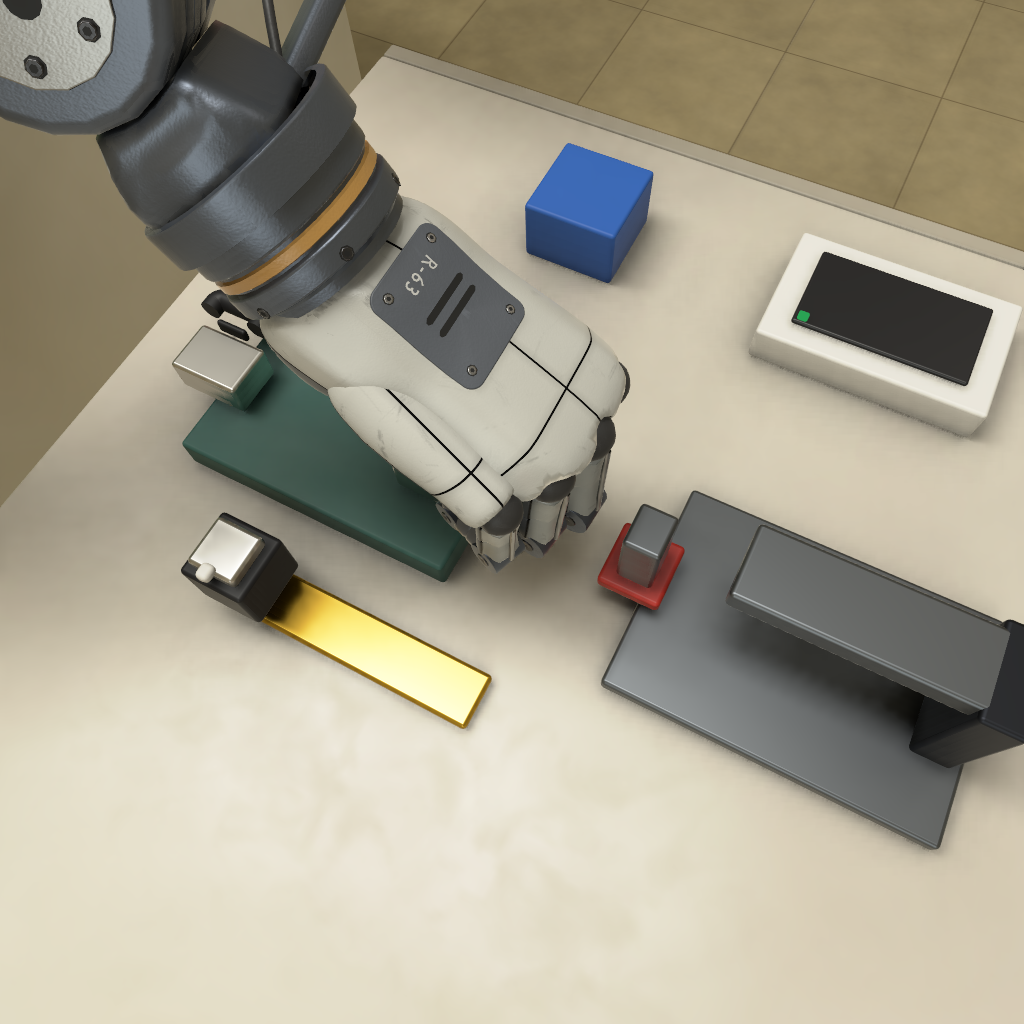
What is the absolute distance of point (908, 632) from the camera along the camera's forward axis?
0.933 feet

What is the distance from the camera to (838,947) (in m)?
0.305

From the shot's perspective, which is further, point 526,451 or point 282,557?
point 282,557

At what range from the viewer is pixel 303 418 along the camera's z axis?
1.273 feet

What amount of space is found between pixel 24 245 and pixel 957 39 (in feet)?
6.015

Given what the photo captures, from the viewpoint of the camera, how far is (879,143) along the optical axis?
1.633 meters

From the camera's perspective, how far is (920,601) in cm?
28.9

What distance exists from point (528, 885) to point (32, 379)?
3.880ft

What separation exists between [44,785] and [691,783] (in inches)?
10.35

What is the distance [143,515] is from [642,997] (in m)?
0.295

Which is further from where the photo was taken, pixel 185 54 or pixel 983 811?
pixel 983 811

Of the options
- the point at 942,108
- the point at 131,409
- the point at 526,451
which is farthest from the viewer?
the point at 942,108

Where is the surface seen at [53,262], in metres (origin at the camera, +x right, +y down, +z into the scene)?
(-0.639, -0.348, 1.156)

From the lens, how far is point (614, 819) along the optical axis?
32.6 cm

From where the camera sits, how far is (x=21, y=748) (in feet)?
1.134

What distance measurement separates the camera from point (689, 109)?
1691 mm

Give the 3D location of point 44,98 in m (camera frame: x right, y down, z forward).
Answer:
(-0.103, -0.091, 0.183)

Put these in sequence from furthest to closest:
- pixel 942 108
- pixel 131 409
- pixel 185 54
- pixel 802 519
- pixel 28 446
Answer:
1. pixel 942 108
2. pixel 28 446
3. pixel 131 409
4. pixel 802 519
5. pixel 185 54

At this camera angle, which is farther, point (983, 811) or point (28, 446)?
point (28, 446)

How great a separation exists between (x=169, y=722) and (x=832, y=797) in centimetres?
27.0

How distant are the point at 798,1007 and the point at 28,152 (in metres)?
1.221

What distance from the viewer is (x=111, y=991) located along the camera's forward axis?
12.08 inches

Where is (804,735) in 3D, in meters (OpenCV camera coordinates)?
(0.116, 0.089, 0.329)
